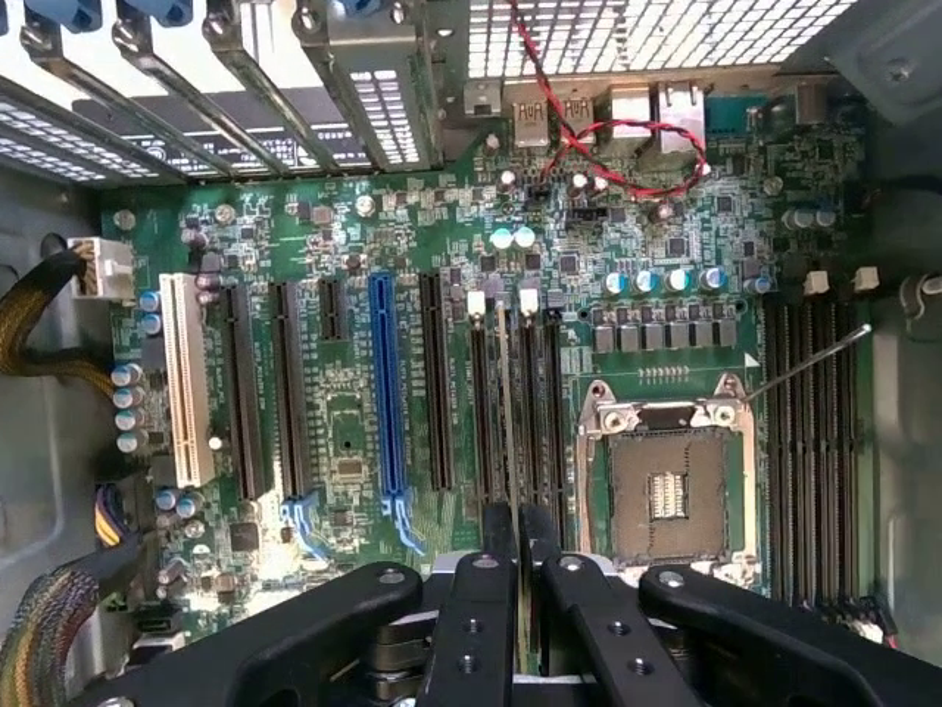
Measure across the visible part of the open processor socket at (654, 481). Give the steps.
Actual span: about 7.7 cm
Edge pixels: (577, 485), (755, 478)
Span in the image = sqrt((755 - 577)^2 + (485 - 478)^2) = 178 px
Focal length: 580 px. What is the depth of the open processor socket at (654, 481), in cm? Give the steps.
Depth = focal length * actual span / span in the image = 580 * 7.7 / 178 = 25.1 cm
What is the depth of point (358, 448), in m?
0.248
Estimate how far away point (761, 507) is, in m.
0.251
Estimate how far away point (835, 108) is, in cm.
23.9
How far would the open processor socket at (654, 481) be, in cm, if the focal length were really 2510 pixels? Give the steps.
Depth = focal length * actual span / span in the image = 2510 * 7.7 / 178 = 108.6 cm
